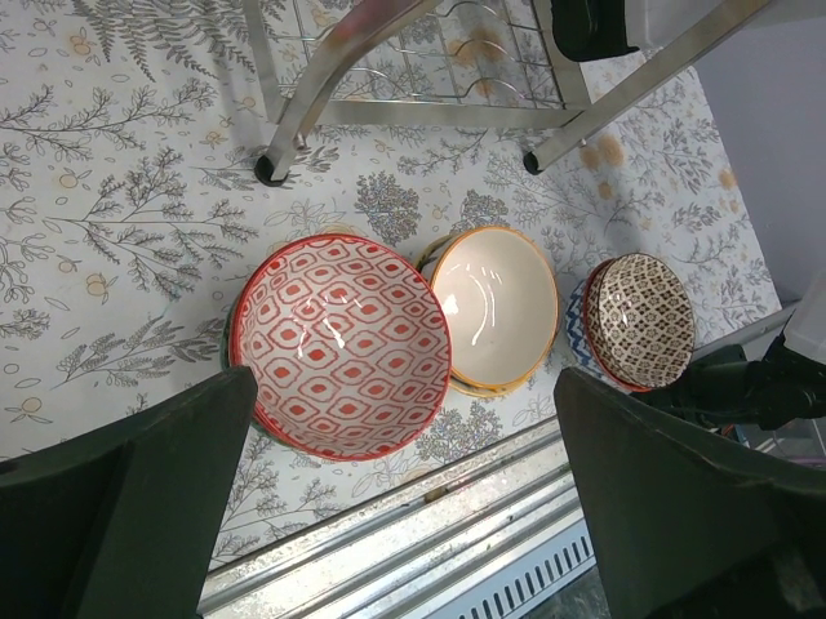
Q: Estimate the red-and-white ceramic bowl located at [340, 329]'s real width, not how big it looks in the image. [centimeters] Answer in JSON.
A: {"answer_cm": 11.8}
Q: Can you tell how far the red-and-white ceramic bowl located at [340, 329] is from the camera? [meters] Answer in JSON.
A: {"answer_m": 0.306}
